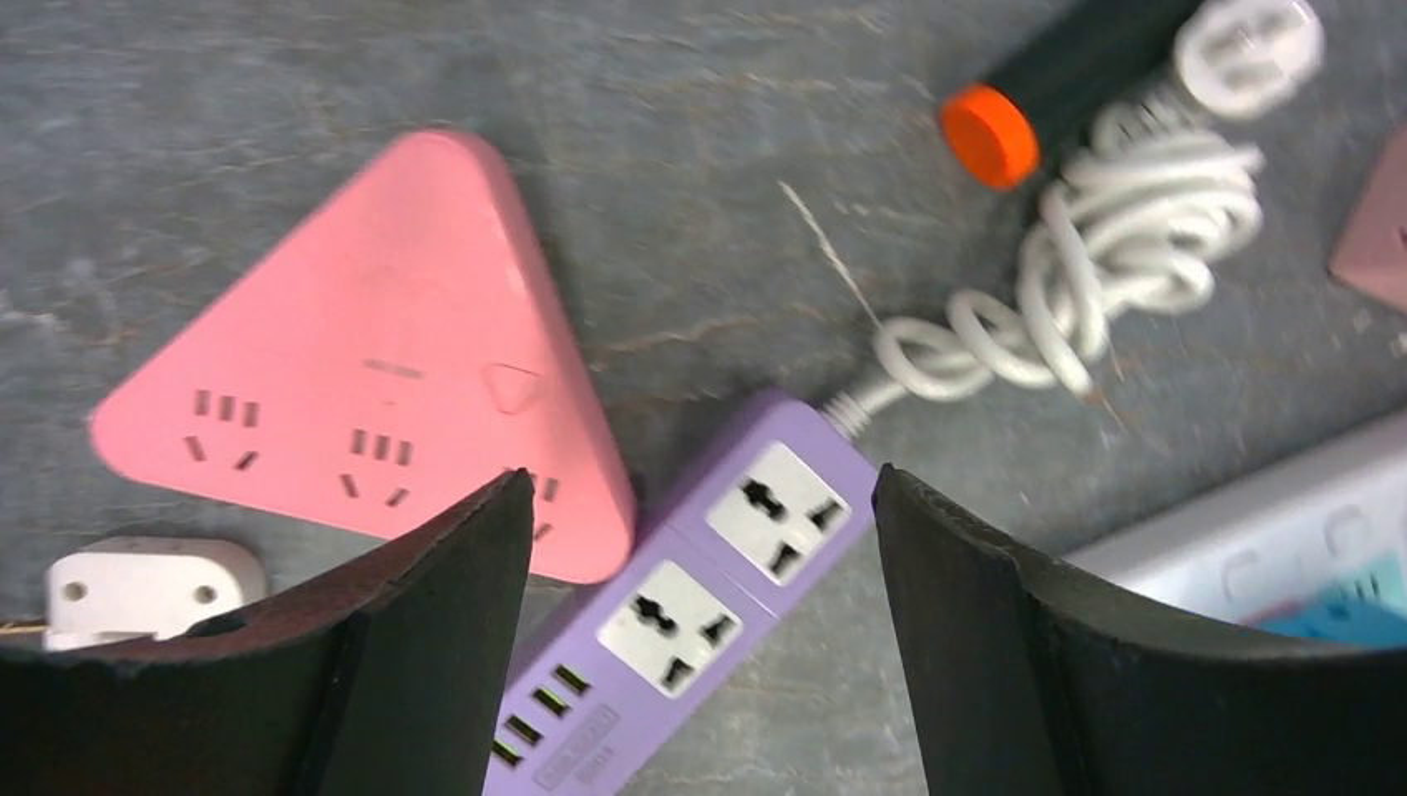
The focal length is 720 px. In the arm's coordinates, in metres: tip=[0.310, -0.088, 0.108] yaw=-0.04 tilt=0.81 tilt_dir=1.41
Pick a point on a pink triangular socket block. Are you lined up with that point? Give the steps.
Pink triangular socket block: at (365, 373)
Spot straight below the gripper: (671, 433)
Error right in the image ≈ -0.086 m
Error up in the image ≈ 0.023 m
Image right, in the arm's axes = (cos(yaw), sin(yaw)) = (cos(-0.04), sin(-0.04)) = (0.999, -0.040)
Image up, in the arm's axes = (-sin(yaw), cos(yaw)) = (0.040, 0.999)
Move = error right * image right + error up * image up = -0.086 * (0.999, -0.040) + 0.023 * (0.040, 0.999) = (-0.085, 0.026) m
New position = tip + move = (0.310, -0.088) + (-0.085, 0.026) = (0.225, -0.062) m
Distance to move = sqrt((-0.085)^2 + 0.026^2) = 0.089 m
Lined up (within 0.02 m)? 0.089 >= 0.02, so no
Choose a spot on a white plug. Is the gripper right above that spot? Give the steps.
White plug: at (1245, 47)
Spot straight below the gripper: (671, 433)
Error right in the image ≈ 0.160 m
Error up in the image ≈ 0.115 m
Image right, in the arm's axes = (cos(yaw), sin(yaw)) = (cos(-0.04), sin(-0.04)) = (0.999, -0.040)
Image up, in the arm's axes = (-sin(yaw), cos(yaw)) = (0.040, 0.999)
Move = error right * image right + error up * image up = 0.160 * (0.999, -0.040) + 0.115 * (0.040, 0.999) = (0.164, 0.108) m
New position = tip + move = (0.310, -0.088) + (0.164, 0.108) = (0.474, 0.020) m
Distance to move = sqrt(0.164^2 + 0.108^2) = 0.196 m
Lined up (within 0.02 m)? 0.196 >= 0.02, so no
